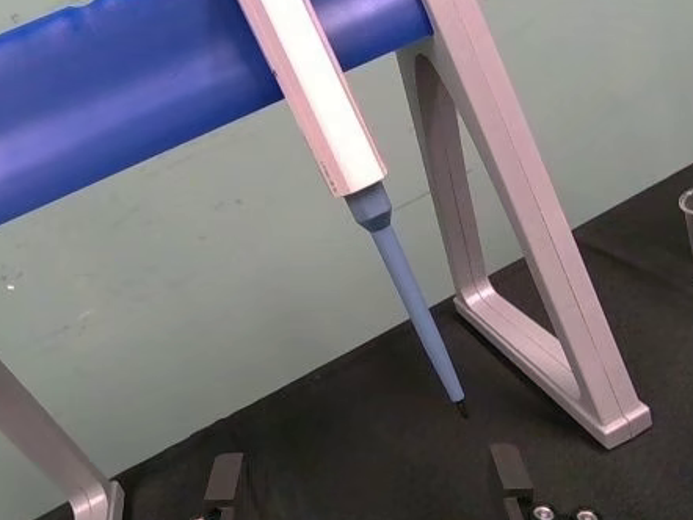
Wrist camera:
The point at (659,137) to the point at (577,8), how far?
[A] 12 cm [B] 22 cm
B
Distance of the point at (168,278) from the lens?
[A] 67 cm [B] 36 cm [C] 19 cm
A
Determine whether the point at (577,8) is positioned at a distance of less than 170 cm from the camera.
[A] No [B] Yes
B
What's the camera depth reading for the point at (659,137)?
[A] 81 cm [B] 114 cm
A
